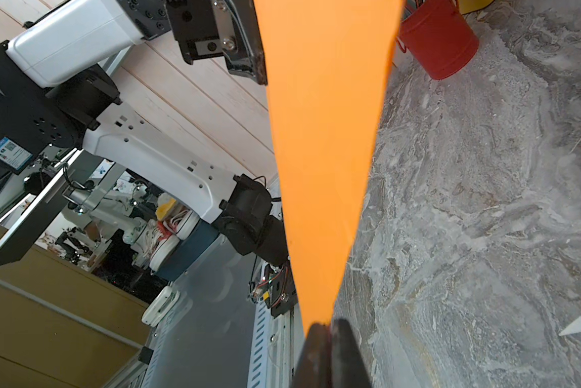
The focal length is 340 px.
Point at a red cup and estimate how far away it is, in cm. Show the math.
Position in the image: (437, 36)
Endpoints: (418, 8), (466, 63)
Apparent size = √((466 - 418)² + (63 - 8)²) = 73 px
True size ≈ 11.3 cm
Depth = focal length × true size / apparent size = 340 × 11.3 / 73 = 52.6 cm
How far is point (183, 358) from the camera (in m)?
0.652
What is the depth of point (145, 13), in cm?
30.1
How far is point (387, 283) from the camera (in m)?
0.387
